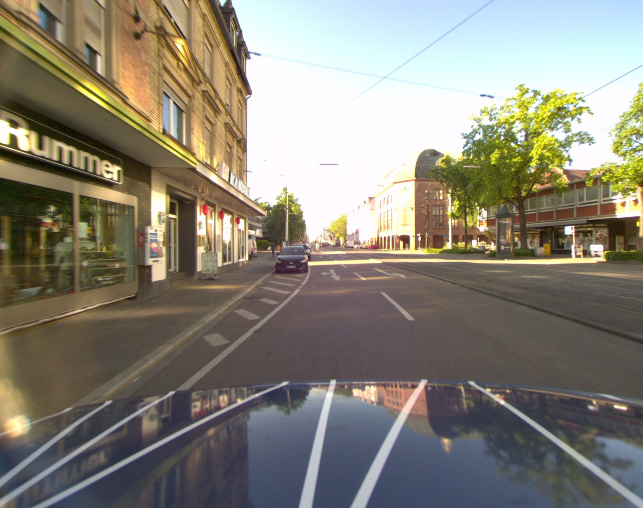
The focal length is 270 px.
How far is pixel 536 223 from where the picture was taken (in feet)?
106

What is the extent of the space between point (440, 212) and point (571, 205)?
2931 centimetres

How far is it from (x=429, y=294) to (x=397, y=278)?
3578mm

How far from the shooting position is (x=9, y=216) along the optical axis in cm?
673

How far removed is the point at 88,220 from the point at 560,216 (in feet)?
130

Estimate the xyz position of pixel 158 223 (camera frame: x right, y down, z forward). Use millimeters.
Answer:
(-4857, -911, 8243)

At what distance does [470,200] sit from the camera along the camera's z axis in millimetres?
37425

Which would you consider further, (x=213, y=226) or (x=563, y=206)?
(x=563, y=206)

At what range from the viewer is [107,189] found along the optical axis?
6045 millimetres

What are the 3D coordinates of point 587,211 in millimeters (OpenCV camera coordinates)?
(27239, -4398, 26090)

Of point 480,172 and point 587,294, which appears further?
point 480,172

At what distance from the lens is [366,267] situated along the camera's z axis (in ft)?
57.9

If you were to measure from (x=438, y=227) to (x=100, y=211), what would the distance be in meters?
62.7

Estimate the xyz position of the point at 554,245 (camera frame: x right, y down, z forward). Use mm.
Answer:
(28794, -990, 31667)

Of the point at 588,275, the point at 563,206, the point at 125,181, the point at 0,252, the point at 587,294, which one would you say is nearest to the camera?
the point at 0,252

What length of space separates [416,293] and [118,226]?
8.57m

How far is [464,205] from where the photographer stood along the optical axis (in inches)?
1486

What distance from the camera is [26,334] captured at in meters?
4.62

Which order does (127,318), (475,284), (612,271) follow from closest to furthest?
(127,318) → (475,284) → (612,271)

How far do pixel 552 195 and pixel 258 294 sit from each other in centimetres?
3670

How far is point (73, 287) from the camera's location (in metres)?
5.44

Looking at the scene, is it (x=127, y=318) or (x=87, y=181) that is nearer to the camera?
(x=87, y=181)

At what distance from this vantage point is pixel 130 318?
6.16 meters
